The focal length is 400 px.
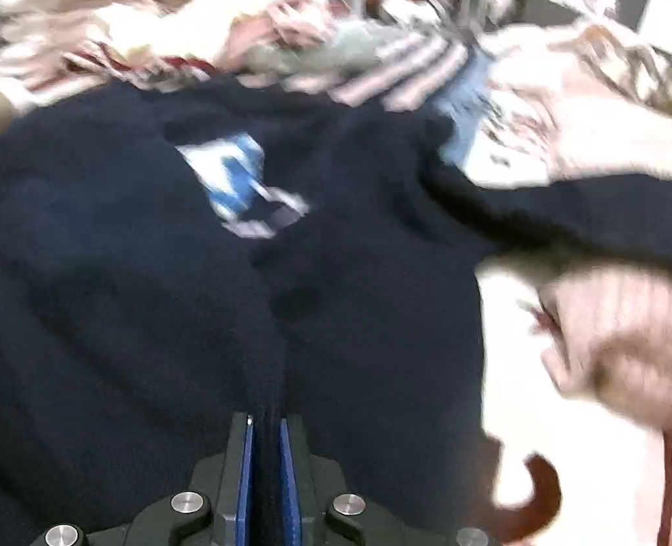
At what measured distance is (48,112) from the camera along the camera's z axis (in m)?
0.25

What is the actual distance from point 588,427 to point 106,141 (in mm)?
365

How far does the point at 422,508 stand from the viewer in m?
0.14

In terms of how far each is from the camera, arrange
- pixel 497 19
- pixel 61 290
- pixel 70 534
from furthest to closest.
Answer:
pixel 497 19
pixel 61 290
pixel 70 534

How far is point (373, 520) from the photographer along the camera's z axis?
0.07m

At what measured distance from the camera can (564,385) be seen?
193mm

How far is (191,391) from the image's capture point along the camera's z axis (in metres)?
0.15

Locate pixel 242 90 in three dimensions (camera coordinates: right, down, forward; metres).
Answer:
(-0.091, -0.199, 0.395)

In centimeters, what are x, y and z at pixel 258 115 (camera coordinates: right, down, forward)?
(-7.1, -15.9, 37.6)

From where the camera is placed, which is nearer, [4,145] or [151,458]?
[151,458]

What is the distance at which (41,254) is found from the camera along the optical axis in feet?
0.56

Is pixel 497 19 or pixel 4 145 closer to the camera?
pixel 4 145

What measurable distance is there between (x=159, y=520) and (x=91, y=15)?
850mm

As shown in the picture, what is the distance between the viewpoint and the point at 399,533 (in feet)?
0.22

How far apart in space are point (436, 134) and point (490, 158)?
14.0cm

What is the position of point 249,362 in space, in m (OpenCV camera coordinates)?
(-0.035, 0.037, 0.159)

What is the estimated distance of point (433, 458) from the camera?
15.1 centimetres

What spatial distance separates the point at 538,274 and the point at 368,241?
133mm

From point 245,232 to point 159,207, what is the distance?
5.2 cm

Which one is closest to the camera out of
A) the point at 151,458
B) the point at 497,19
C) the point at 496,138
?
the point at 151,458

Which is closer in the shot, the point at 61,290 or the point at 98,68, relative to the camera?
the point at 61,290

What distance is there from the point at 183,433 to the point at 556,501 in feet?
0.56

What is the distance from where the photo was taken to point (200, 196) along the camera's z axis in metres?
0.23
